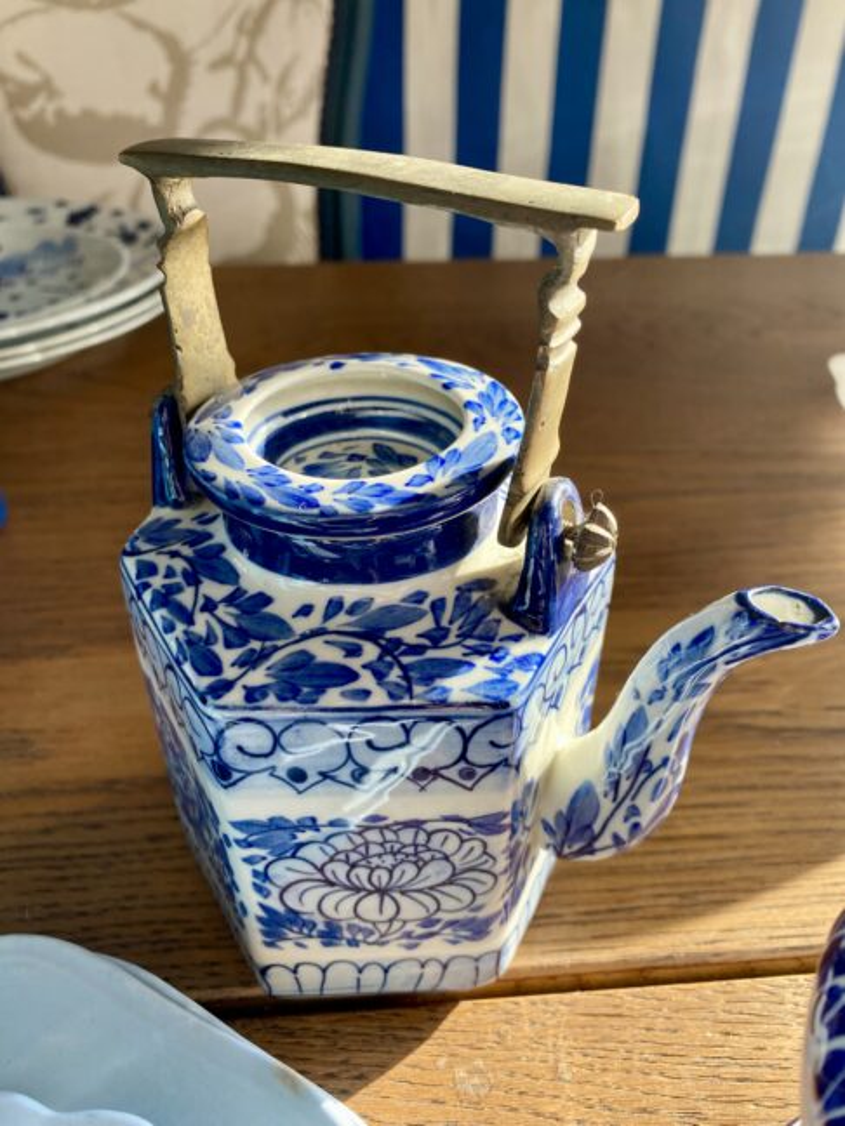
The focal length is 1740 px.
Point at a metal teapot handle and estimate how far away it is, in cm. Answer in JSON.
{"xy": [388, 185], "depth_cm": 39.0}
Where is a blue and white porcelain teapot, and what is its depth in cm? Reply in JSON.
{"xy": [393, 614], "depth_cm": 40.7}
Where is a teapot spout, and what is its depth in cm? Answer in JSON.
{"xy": [663, 721], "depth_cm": 41.6}
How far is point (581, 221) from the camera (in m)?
0.37
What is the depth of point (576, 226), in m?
0.38
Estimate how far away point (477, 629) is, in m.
0.41
